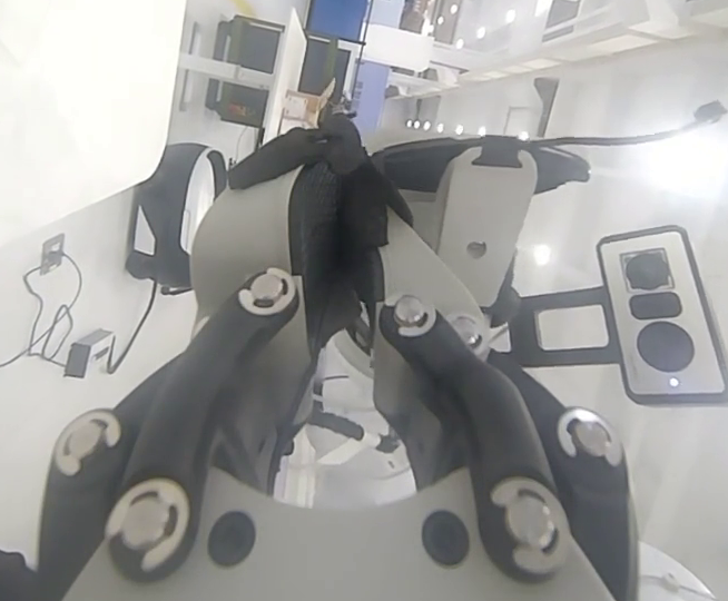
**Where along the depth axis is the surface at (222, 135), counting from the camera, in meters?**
3.302 meters

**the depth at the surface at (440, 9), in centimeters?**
572.3 centimeters

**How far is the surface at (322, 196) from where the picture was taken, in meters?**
0.124 meters

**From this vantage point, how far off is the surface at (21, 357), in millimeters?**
1669 millimeters

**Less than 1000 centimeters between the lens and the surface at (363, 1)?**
yes

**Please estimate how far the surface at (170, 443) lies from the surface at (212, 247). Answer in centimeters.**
5.4 centimeters

